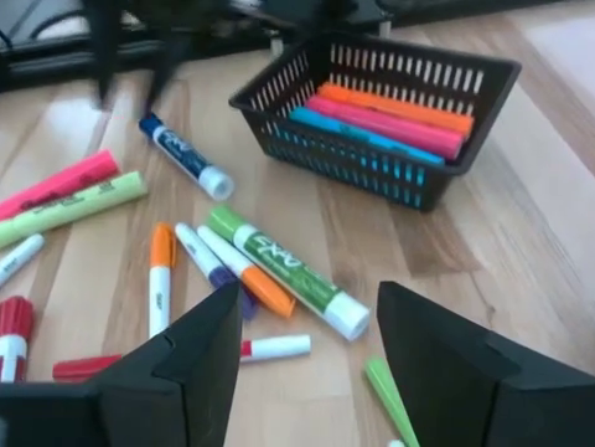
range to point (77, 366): 202 mm
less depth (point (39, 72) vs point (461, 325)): point (461, 325)
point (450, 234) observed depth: 247 mm
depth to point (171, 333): 73 mm
